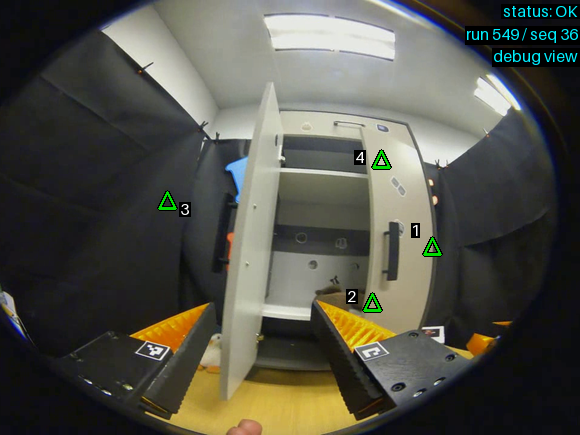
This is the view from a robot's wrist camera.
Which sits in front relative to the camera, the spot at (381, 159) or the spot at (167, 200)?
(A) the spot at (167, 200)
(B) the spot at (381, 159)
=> B
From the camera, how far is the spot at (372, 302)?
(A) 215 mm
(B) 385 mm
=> B
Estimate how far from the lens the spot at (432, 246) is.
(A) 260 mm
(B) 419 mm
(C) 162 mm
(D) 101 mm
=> B
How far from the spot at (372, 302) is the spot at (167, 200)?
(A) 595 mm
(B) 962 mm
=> B
